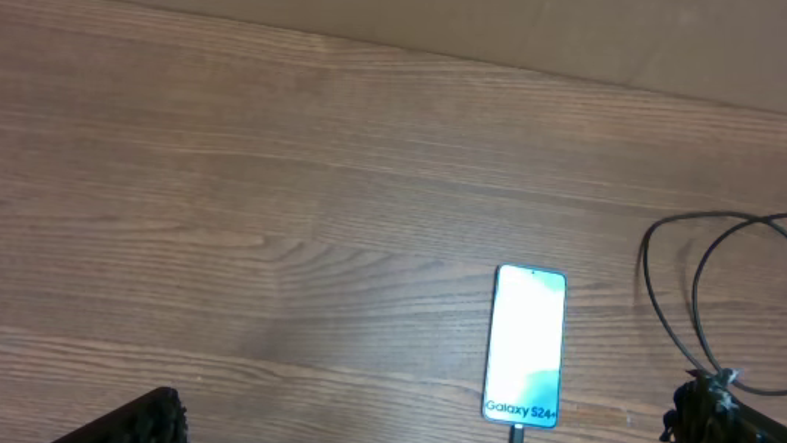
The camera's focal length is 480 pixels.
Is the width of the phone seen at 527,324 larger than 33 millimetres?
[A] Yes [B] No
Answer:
[A] Yes
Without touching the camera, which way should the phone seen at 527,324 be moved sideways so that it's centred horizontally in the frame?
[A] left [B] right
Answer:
[A] left
